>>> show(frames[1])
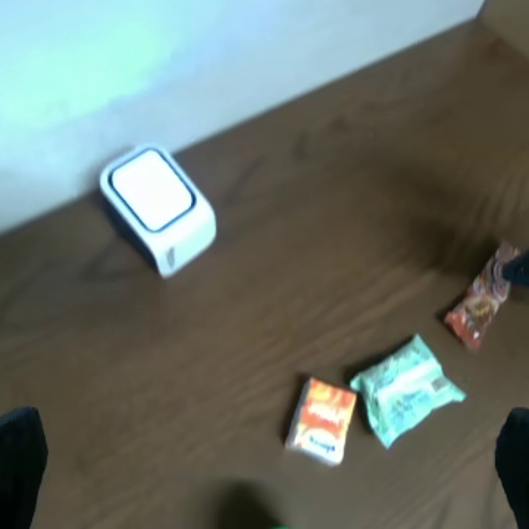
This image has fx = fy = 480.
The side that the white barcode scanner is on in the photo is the left.
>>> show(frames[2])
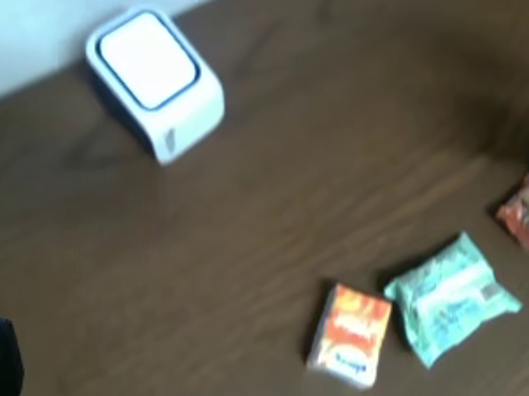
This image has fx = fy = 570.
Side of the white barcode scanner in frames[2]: left.
